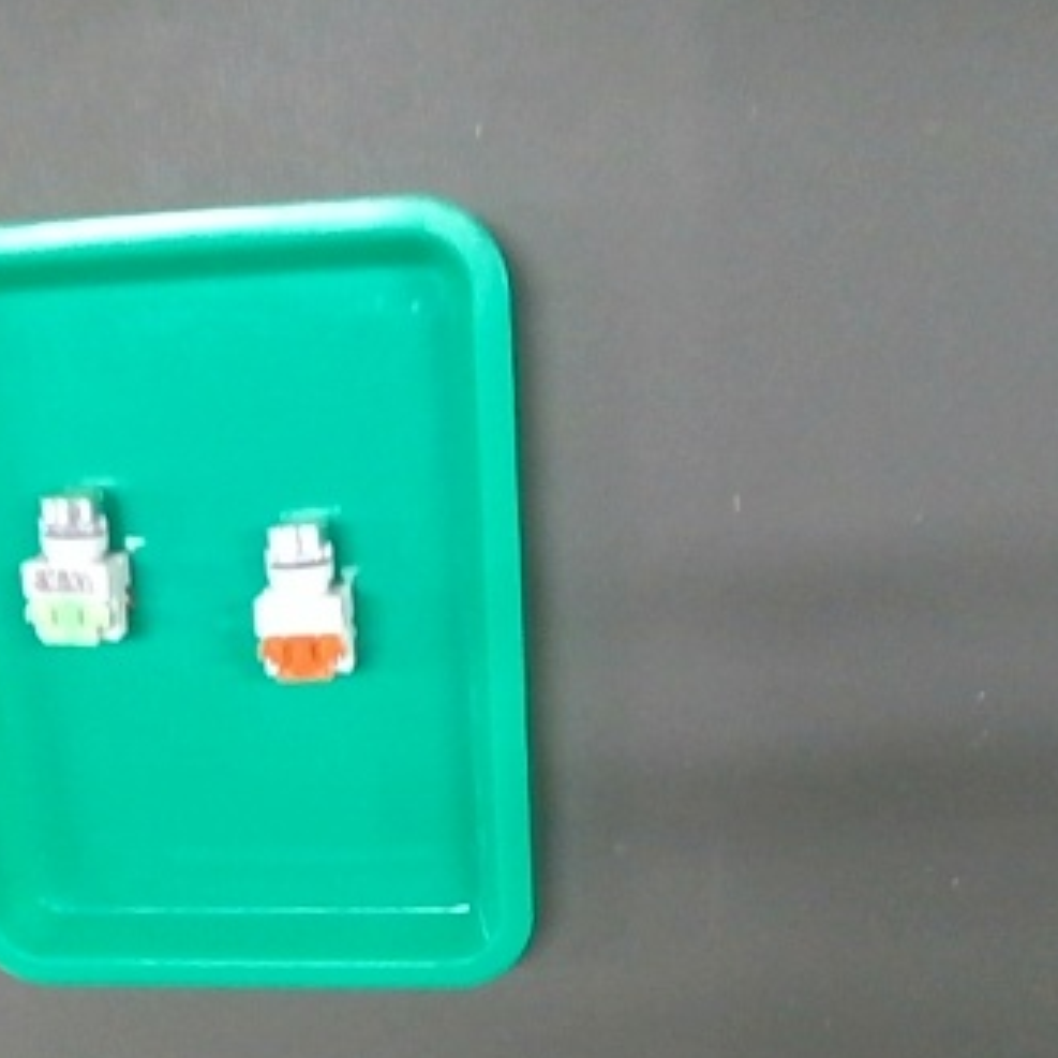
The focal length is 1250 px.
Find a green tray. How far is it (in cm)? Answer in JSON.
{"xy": [178, 818], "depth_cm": 58.0}
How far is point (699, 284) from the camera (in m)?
0.481
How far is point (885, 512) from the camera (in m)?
0.500
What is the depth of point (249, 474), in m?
0.525
